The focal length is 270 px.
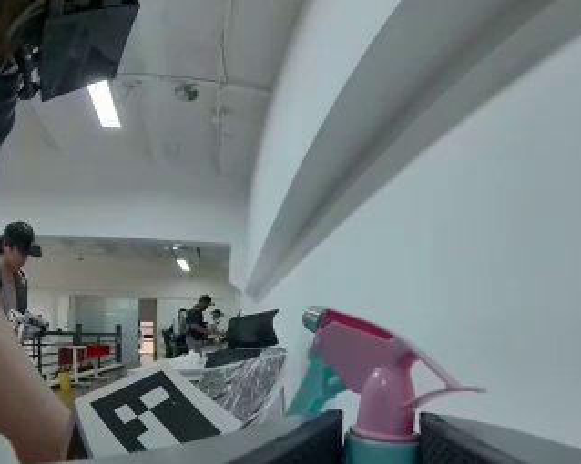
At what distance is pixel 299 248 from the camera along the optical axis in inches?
56.69

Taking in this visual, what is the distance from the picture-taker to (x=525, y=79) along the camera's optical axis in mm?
290

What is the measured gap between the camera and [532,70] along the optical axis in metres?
0.278

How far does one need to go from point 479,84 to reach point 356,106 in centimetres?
29.1

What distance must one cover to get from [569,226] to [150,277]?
25.551 feet

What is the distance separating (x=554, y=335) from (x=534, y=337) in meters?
0.029

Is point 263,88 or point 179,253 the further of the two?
point 179,253

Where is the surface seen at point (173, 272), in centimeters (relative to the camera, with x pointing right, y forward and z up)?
(-296.6, 711.9, -93.3)

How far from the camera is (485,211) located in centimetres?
34.8

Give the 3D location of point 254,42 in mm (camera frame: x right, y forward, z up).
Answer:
(-354, 2065, 1459)

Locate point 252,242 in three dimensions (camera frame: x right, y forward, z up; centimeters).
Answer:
(-34.4, 257.8, -9.5)

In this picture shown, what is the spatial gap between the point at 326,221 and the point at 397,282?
1.758 ft

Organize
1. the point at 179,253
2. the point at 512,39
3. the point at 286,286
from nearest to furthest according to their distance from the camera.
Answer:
the point at 512,39 < the point at 286,286 < the point at 179,253

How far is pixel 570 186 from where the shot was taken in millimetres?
217

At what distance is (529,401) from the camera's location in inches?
8.74

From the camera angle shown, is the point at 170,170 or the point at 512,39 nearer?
the point at 512,39

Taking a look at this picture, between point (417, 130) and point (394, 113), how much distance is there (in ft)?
0.341

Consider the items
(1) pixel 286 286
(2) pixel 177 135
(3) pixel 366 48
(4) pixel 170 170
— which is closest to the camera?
(3) pixel 366 48

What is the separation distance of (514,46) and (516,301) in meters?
0.408

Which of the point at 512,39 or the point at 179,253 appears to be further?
the point at 179,253

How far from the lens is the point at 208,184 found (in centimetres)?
385.5

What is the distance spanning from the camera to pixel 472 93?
1.303 ft

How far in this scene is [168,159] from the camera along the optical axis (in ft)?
12.298
